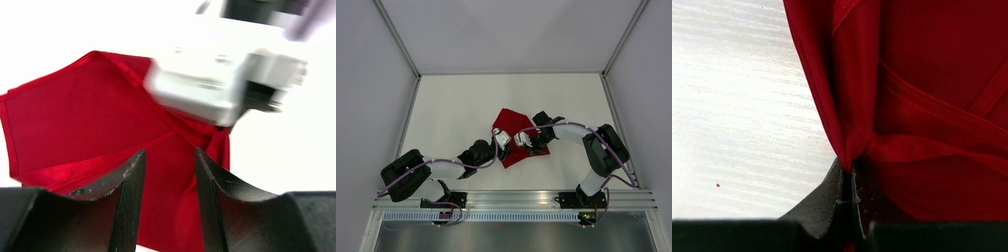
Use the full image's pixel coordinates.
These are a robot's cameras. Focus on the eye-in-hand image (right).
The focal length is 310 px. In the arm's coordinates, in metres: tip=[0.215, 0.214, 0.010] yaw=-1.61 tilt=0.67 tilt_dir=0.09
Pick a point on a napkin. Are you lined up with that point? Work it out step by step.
Napkin: pixel (979, 55)
Going straight down, the gripper lands at: (848, 166)
Error right in the picture: about 0.059 m
Error up in the picture: about 0.053 m
Picture right, in the arm's axes = (cos(yaw), sin(yaw)) = (cos(-1.61), sin(-1.61)) = (-0.039, -0.999)
Picture up, in the arm's axes = (-sin(yaw), cos(yaw)) = (0.999, -0.039)
Move = error right * picture right + error up * picture up = 0.059 * (-0.039, -0.999) + 0.053 * (0.999, -0.039) = (0.051, -0.061) m
New position = tip + move = (0.215, 0.214) + (0.051, -0.061) = (0.266, 0.153) m
Distance to move = sqrt(0.051^2 + (-0.061)^2) = 0.080 m
Lined up (within 0.02 m)? 0.080 >= 0.02, so no
